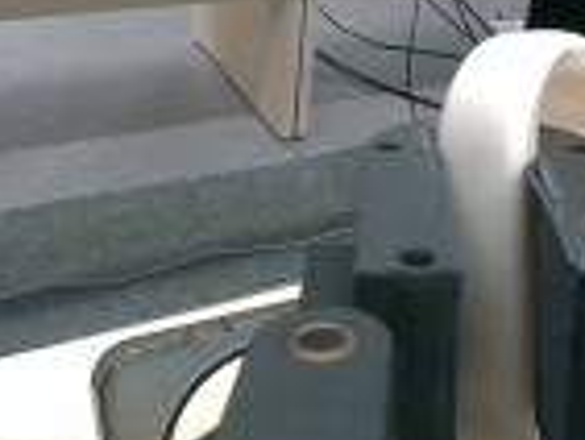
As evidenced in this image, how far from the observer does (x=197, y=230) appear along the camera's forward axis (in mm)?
1641

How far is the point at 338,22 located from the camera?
227.5cm

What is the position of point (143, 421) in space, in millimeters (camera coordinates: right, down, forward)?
(-32, 44, 211)

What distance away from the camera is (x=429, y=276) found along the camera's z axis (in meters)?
0.08

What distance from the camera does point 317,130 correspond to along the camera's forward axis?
6.377 ft

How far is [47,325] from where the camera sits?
1.43m

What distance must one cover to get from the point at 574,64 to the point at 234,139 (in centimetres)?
178.3

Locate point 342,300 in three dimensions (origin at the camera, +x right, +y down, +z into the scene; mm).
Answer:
(5, 7, 85)

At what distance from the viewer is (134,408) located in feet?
0.69

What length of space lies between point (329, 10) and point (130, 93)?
56.5 centimetres

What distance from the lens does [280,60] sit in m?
1.82

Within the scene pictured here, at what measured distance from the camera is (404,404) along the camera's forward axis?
0.08m

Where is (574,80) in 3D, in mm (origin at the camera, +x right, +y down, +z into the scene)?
(42, -20, 128)

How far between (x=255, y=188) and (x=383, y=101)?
471 millimetres

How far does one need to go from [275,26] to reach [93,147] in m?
0.43

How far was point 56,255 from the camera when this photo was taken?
5.147ft
